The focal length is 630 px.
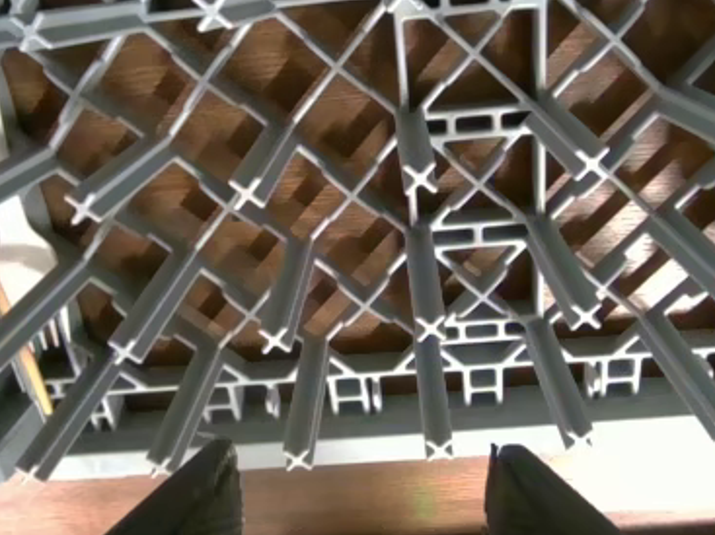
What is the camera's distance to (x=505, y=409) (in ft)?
1.037

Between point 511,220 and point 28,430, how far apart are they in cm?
26.1

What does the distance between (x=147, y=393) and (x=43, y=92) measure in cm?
16.0

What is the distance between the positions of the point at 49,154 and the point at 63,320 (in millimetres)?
85

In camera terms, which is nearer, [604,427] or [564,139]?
[564,139]

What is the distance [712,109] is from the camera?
210 mm

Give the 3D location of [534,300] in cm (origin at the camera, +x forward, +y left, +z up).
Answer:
(29.4, -8.2, -1.5)

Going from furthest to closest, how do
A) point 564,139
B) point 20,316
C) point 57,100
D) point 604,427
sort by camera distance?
point 604,427 > point 57,100 > point 20,316 > point 564,139

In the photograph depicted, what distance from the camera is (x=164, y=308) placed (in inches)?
9.90

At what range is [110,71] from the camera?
268mm

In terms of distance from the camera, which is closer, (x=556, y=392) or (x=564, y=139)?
(x=564, y=139)

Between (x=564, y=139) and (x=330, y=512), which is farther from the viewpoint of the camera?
(x=330, y=512)

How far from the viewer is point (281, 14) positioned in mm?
241

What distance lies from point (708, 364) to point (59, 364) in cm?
31.9

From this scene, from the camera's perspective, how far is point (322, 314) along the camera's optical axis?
0.319 metres

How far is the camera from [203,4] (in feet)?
0.564

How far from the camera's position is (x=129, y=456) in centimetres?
32.4

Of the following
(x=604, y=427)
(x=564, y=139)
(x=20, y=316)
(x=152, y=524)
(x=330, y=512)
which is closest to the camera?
(x=152, y=524)

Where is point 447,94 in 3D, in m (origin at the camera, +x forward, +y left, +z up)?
(0.260, -0.037, 0.072)

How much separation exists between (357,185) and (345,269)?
2.22 inches

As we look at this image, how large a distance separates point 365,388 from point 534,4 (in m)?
0.190

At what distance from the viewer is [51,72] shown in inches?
9.85

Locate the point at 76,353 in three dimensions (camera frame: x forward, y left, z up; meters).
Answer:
(0.317, 0.139, -0.042)
